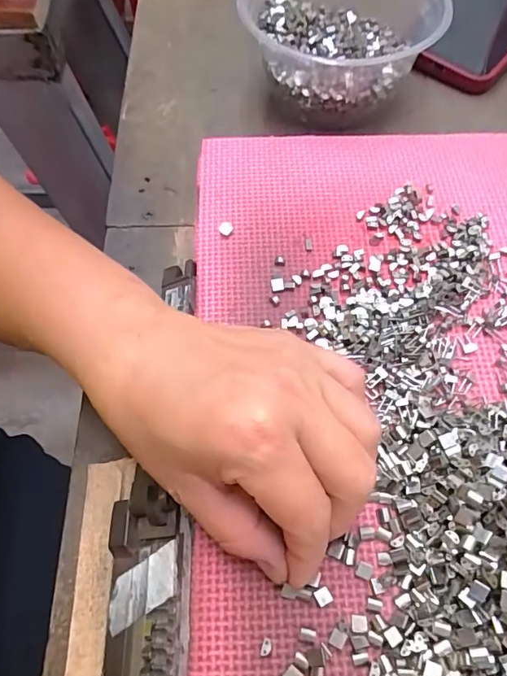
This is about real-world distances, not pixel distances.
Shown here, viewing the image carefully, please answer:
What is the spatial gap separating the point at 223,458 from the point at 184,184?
233mm

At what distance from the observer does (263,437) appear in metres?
0.150

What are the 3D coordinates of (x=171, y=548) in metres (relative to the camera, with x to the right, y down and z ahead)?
(-0.035, 0.090, 0.190)

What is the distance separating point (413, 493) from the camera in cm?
20.6

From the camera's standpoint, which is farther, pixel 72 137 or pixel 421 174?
pixel 72 137

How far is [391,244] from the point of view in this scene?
11.30 inches

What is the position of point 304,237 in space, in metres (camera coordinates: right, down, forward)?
(0.031, -0.056, 0.290)

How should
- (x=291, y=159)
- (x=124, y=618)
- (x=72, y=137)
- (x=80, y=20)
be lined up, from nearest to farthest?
(x=124, y=618) < (x=291, y=159) < (x=72, y=137) < (x=80, y=20)

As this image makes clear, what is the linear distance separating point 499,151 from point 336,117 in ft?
0.368

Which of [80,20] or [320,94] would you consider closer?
[320,94]

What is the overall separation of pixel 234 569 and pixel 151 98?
0.347 m

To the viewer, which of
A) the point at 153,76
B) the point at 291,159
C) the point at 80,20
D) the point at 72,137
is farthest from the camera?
the point at 80,20

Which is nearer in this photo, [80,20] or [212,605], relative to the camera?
[212,605]

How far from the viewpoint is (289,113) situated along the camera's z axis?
0.363 meters

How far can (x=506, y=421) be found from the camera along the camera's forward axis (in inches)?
8.76

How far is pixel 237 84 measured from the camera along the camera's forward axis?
15.43 inches

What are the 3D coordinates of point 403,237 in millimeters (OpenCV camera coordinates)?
(89, -56, 289)

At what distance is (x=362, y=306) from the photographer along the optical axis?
0.854 feet

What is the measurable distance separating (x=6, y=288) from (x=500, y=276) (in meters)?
0.259

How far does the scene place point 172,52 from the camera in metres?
0.417

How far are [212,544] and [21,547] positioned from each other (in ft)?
0.877

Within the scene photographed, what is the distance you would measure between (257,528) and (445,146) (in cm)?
28.5

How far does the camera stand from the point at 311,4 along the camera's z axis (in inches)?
15.12
